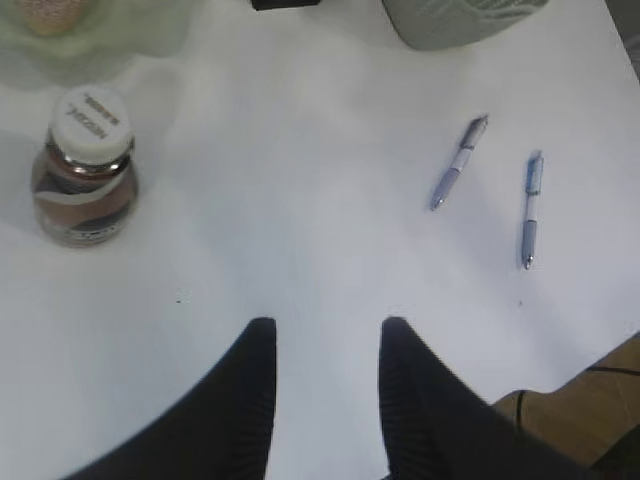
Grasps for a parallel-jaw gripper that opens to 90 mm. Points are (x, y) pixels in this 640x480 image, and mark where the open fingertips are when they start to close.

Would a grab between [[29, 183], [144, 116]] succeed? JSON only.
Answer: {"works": true}

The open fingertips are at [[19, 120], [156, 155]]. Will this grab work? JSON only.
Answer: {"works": true}

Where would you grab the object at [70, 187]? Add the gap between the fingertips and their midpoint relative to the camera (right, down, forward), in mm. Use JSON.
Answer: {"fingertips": [[27, 191], [155, 124]], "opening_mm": 66, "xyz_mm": [-106, -32, 235]}

